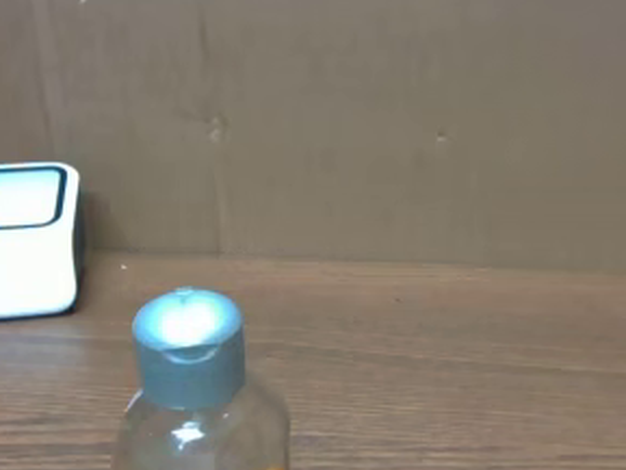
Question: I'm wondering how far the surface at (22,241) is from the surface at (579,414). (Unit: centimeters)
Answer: Looks like 40.5 centimeters.

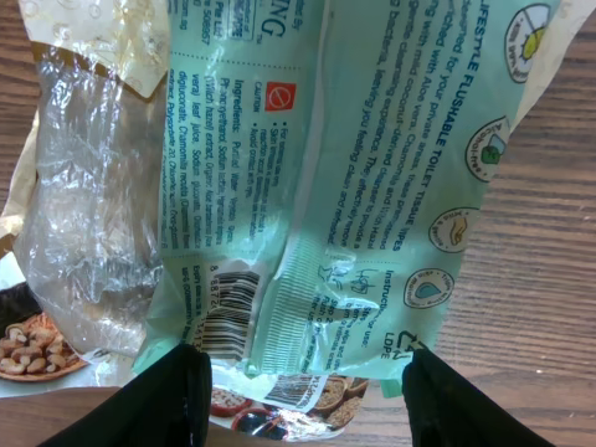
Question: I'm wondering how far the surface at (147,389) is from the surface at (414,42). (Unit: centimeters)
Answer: Looks like 7.4 centimeters.

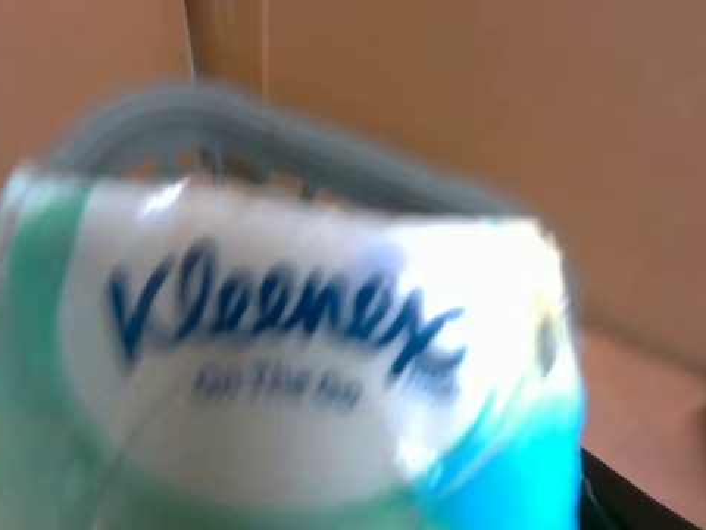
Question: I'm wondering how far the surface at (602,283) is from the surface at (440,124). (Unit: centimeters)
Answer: Looks like 25.4 centimeters.

